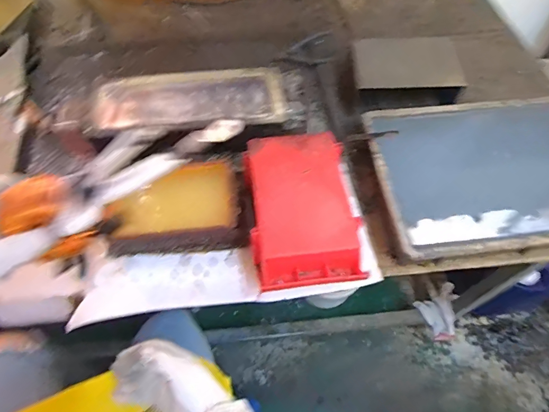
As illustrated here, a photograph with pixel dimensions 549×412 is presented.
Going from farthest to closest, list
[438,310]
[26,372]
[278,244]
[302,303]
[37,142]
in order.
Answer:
[302,303] > [438,310] > [37,142] > [26,372] > [278,244]

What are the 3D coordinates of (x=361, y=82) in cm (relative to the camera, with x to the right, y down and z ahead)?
(17.3, -24.3, 75.6)

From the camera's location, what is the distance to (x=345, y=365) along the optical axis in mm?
1300

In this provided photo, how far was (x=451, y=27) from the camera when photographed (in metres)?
0.97

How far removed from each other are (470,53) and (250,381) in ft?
3.83

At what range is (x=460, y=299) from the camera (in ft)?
3.78

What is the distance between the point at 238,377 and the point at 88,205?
42.62 inches

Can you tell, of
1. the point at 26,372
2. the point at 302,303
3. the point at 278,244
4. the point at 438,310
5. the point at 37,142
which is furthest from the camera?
the point at 302,303

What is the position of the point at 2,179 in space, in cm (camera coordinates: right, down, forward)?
(-27.4, -2.6, 38.6)

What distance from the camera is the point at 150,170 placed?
0.39m

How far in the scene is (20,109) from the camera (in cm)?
74.9

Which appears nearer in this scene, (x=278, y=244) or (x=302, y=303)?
(x=278, y=244)

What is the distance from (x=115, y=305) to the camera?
56.7cm

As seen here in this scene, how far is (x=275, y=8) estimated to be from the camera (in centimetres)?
96.3

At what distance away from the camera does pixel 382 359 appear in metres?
1.32

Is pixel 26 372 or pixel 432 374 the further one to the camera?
pixel 432 374

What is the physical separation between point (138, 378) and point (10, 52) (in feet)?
2.43

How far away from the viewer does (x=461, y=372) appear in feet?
4.29

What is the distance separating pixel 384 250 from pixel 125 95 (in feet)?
1.77

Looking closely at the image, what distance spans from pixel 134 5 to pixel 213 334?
95.8cm

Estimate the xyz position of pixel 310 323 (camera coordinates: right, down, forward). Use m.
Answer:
(0.115, 0.377, 1.225)

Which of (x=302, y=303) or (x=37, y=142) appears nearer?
(x=37, y=142)

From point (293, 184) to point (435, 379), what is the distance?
1086 mm
